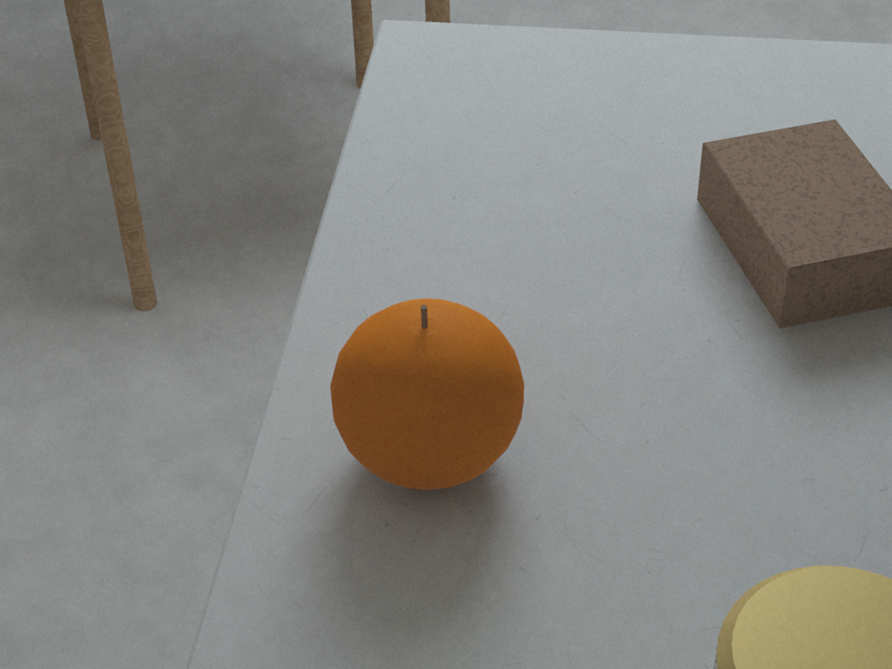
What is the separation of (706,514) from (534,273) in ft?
0.545

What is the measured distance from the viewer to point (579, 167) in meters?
0.841

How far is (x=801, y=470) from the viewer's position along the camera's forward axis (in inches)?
26.72

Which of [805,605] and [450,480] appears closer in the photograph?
[805,605]

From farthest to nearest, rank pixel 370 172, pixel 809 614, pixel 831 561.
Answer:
1. pixel 370 172
2. pixel 831 561
3. pixel 809 614

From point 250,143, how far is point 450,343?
5.438 ft

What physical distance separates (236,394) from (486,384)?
1271mm

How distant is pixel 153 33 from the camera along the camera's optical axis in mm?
2471

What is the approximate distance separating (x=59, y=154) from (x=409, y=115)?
4.790ft

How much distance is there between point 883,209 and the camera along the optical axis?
29.56 inches

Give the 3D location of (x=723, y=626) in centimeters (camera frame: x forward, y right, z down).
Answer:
(48.7, 8.2, 8.6)

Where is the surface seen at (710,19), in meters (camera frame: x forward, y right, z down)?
(2.466, 0.397, -0.471)

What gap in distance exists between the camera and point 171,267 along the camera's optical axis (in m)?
2.053

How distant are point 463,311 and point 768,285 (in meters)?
0.167

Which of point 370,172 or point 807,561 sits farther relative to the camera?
point 370,172

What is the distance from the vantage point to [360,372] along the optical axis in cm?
63.9

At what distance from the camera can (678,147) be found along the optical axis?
2.795 ft

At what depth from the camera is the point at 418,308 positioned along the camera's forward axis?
25.70 inches

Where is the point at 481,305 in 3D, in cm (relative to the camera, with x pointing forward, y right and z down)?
(76.2, 1.6, -1.4)

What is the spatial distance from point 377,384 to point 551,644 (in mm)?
118

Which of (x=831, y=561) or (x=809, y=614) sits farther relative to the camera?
(x=831, y=561)

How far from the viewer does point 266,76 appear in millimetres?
2377

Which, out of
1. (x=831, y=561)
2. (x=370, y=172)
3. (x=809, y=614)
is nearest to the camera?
(x=809, y=614)
